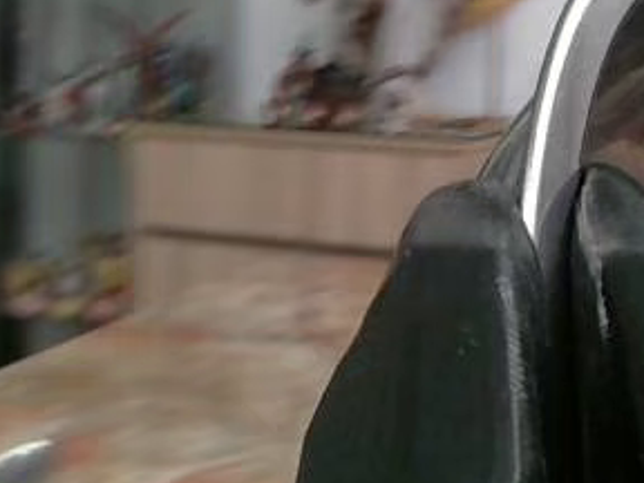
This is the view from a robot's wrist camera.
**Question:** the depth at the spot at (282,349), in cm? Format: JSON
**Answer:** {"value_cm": 85.8}

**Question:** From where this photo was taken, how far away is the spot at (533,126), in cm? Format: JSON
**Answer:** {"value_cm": 9.4}

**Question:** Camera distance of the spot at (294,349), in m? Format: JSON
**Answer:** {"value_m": 0.857}

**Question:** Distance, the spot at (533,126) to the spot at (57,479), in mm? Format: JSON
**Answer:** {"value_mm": 540}

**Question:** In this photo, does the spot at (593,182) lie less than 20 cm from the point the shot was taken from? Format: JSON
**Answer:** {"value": true}

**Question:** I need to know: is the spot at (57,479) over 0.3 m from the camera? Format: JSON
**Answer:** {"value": true}

